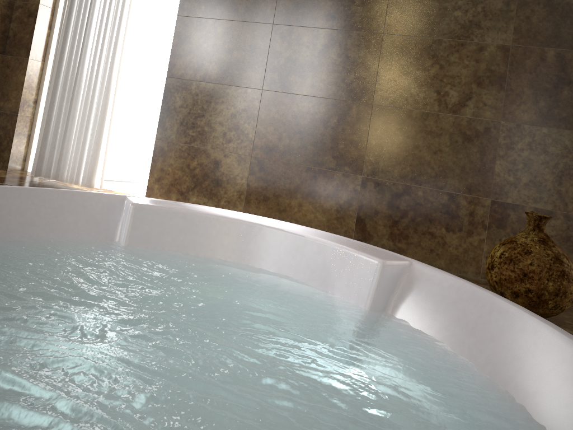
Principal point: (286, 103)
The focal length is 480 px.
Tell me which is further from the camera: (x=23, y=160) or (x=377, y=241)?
(x=23, y=160)

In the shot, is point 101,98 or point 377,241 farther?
point 101,98

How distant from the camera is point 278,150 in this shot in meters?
2.51

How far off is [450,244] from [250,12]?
1541 millimetres

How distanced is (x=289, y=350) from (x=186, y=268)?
51cm

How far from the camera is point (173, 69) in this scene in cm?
274

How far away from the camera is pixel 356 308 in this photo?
1284mm

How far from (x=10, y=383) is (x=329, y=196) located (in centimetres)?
181

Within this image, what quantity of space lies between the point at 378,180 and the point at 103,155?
5.18ft

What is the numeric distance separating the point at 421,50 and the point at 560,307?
1.36 metres

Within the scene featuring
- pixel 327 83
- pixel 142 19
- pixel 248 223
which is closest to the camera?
pixel 248 223

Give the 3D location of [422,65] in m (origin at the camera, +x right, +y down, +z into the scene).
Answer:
(0.66, -0.18, 2.34)

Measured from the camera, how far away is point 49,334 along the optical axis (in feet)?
2.85

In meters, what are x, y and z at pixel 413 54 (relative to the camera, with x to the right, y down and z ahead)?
(0.62, -0.24, 2.36)

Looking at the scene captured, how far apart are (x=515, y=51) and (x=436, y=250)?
98 cm

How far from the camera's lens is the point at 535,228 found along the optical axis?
1324mm

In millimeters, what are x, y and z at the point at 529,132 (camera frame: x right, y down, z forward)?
(1092, 131, 2171)

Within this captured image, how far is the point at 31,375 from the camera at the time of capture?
2.39ft

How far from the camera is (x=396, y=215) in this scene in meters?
2.30

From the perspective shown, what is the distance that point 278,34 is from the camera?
2576 mm

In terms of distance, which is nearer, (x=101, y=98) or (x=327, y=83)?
(x=327, y=83)

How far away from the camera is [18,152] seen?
3074mm

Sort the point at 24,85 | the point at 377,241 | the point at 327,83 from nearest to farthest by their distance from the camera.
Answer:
the point at 377,241 → the point at 327,83 → the point at 24,85
